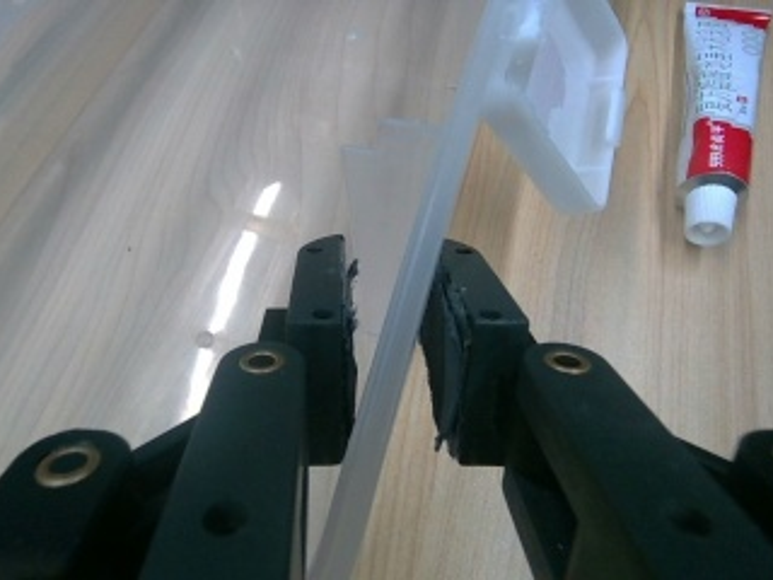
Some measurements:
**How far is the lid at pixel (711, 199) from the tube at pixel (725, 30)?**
0.096 meters

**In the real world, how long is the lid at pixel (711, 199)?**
Around 0.021 meters long.

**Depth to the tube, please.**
About 0.218 meters from the camera.

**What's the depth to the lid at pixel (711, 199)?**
The lid at pixel (711, 199) sits about 0.176 meters away.

